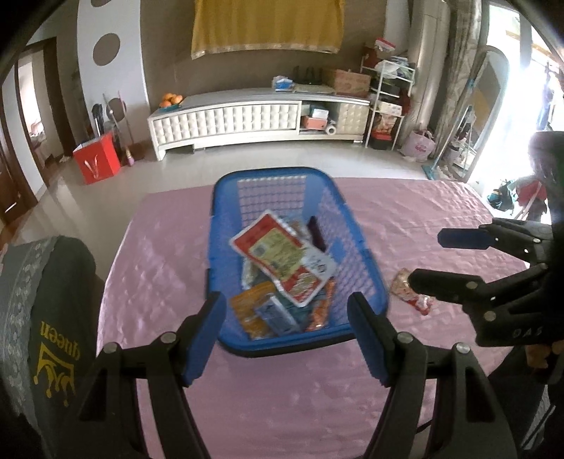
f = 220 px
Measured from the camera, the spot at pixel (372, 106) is 1.4 meters away.
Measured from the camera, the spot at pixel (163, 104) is 1.2 meters away.
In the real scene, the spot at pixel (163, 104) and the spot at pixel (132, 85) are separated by 0.5 meters, point to point.
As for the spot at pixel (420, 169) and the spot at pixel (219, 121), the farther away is the spot at pixel (420, 169).
